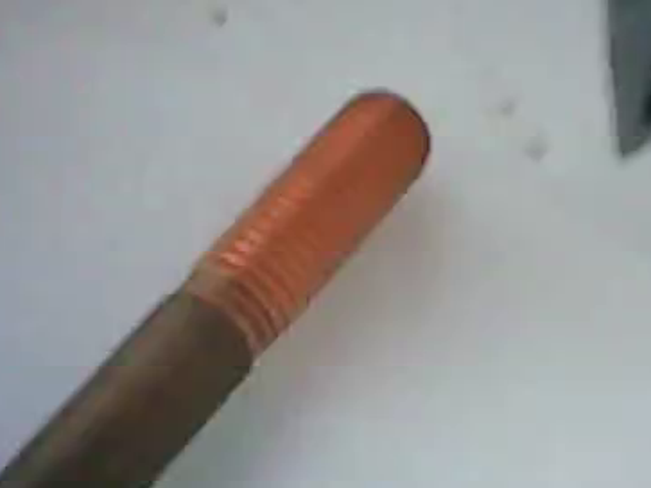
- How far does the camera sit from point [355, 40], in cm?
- About 16.5 centimetres from the camera.
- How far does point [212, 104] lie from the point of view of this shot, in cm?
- The depth is 16.8 centimetres.
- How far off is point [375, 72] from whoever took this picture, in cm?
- Maybe 16.7 centimetres.
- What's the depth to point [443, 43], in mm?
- The depth is 166 millimetres.
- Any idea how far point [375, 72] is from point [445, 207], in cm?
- approx 3.1 centimetres
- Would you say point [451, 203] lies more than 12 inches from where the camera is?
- No.
